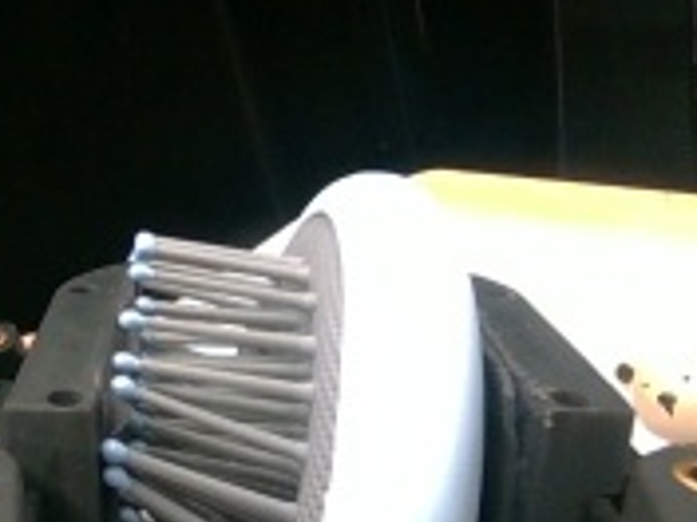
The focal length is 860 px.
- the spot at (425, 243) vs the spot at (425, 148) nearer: the spot at (425, 243)
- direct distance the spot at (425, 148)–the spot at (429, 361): 146.4cm
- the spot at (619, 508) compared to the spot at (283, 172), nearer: the spot at (619, 508)
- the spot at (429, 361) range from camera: 8.0cm
